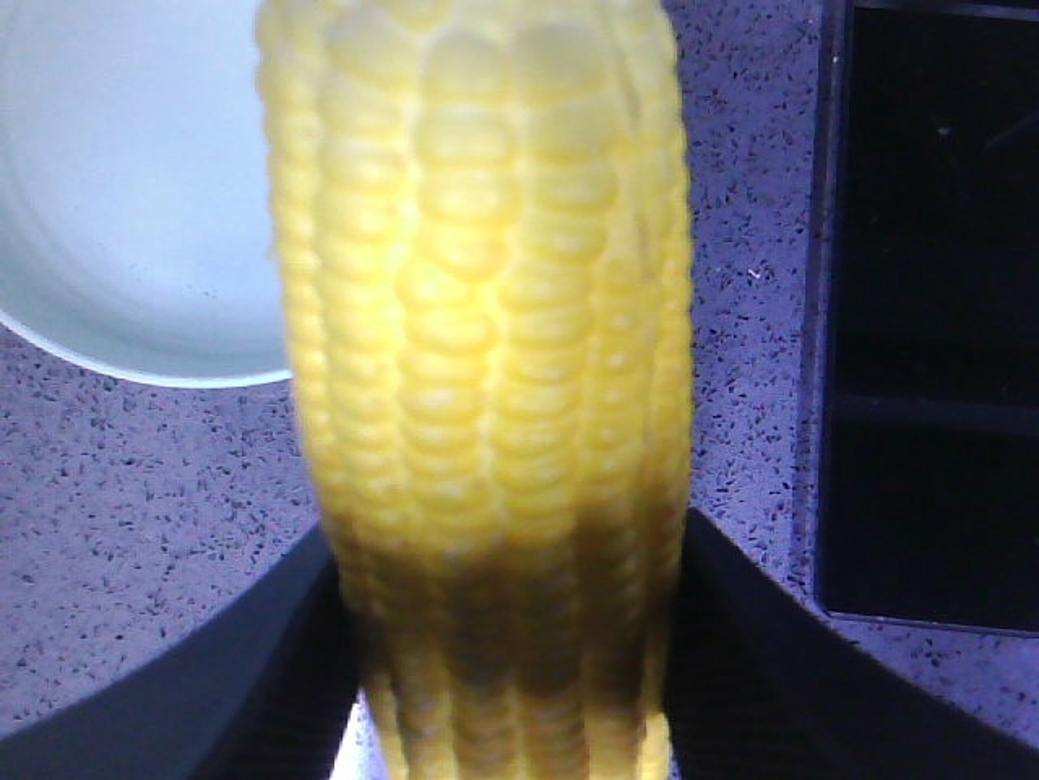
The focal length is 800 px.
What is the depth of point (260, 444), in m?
0.247
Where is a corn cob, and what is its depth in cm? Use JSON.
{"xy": [481, 182], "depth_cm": 6.8}
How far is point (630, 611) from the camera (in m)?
0.089
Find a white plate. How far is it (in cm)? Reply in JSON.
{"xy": [138, 275], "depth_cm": 24.7}
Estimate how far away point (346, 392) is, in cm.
7.7
